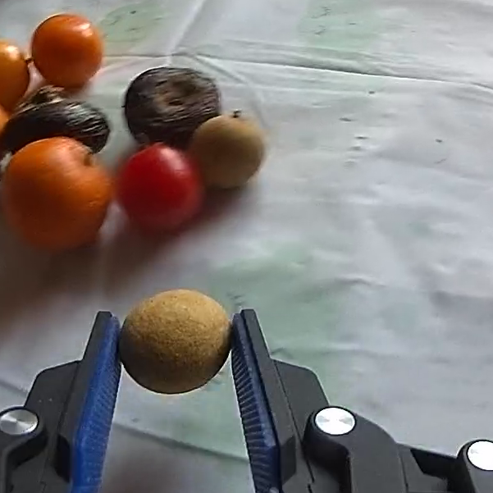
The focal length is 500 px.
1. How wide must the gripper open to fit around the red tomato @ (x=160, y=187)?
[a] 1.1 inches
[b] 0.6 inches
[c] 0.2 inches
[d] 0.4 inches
a
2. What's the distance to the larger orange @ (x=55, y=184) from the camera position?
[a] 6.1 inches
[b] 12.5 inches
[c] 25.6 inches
a
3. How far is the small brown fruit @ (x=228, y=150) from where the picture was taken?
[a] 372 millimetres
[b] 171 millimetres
b
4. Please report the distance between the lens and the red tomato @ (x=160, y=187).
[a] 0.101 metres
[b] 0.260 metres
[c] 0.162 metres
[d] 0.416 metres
c
